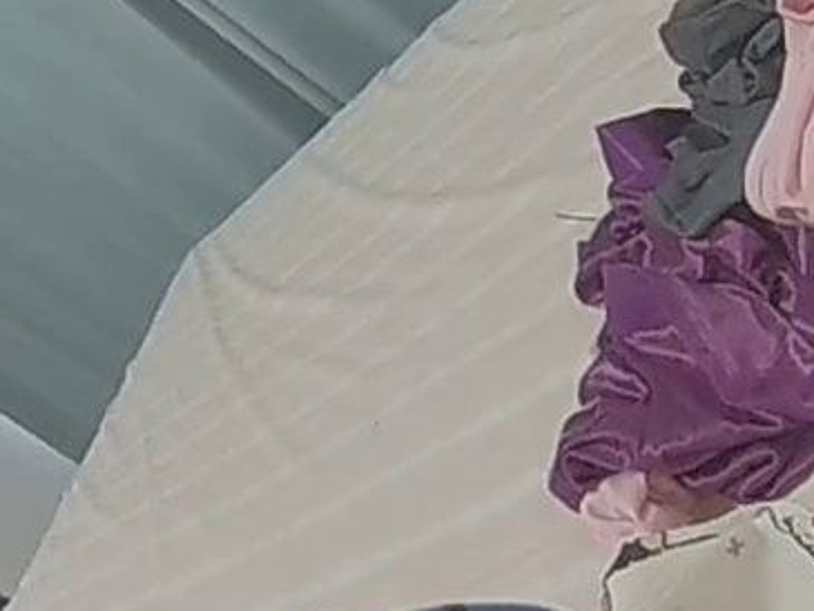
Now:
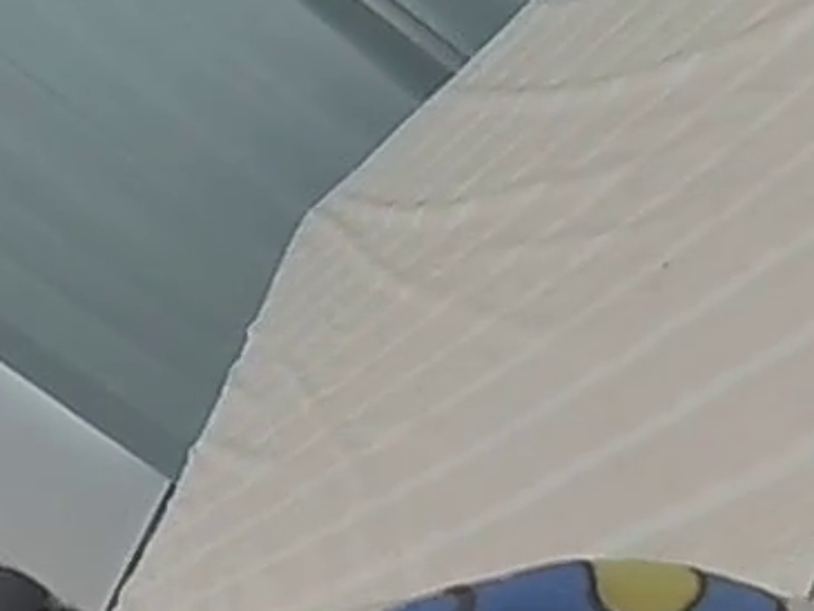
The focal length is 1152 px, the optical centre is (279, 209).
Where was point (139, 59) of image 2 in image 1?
[40, 94]
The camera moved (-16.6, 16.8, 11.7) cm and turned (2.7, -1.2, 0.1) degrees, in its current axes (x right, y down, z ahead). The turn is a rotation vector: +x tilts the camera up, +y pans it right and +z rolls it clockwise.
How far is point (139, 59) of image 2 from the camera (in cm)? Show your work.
In image 1: (40, 94)
Lens distortion: small
With the camera's turn undone = (40, 94) rotated by (-2.7, 1.2, -0.1) degrees = (66, 149)
Parallax in y = 149 - 59 = 90 px
Pixels from centre = 149 - 209 = -60 px
Depth = (focal length × move down - pixels from centre × move ahead) / parallax = (1152 × 16.8 - (-60) × 11.7) / 90 = (19353.6 - (-702)) / 90 = 20055.6 / 90 = 222.8 cm
